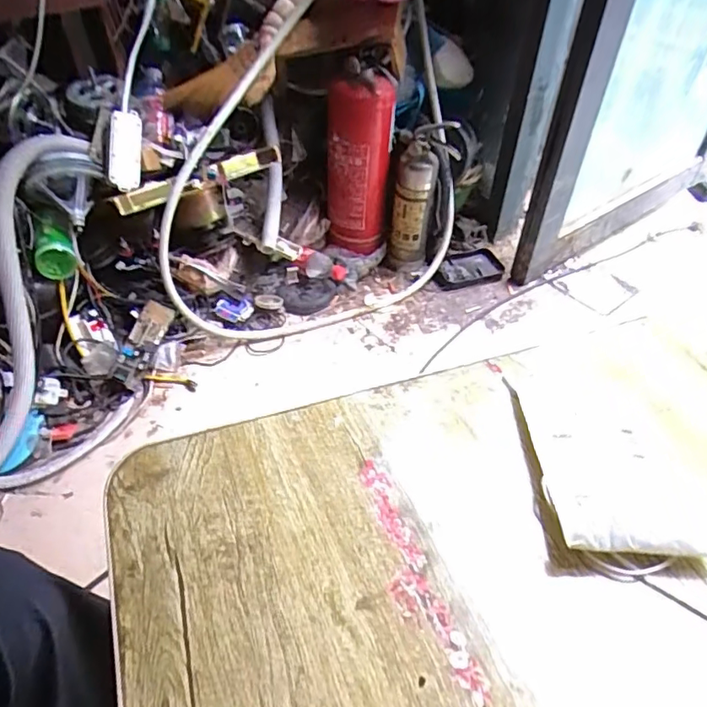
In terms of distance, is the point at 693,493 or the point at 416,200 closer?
the point at 693,493

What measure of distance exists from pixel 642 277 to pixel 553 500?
1.28 m

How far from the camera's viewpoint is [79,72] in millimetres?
1101

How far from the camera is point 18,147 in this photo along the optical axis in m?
1.00

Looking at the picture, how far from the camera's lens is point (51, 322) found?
1.04m

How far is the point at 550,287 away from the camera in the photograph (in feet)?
4.51

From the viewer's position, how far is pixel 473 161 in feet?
4.60

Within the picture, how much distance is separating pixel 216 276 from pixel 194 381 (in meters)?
0.24

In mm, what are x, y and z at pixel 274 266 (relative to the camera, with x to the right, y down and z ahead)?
(-183, -202, 1279)

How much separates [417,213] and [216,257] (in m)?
0.47

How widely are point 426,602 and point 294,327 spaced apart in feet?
3.01

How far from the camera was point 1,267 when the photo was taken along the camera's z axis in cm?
97.6

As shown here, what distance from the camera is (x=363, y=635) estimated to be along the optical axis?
338 mm

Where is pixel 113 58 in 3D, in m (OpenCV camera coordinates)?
(-0.458, -0.562, 1.053)

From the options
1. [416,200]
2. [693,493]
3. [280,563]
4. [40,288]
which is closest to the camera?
[280,563]

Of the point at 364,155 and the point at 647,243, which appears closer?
the point at 364,155

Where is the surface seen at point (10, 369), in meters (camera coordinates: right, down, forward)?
(-0.652, 0.030, 1.050)

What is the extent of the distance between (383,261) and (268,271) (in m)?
0.30

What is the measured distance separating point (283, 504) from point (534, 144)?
126.1cm

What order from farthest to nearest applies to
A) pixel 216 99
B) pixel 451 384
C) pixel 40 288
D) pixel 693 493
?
pixel 216 99 > pixel 40 288 > pixel 451 384 > pixel 693 493

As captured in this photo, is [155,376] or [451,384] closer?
[451,384]

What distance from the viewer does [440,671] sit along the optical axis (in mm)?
324

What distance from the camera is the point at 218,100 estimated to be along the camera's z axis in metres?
1.13
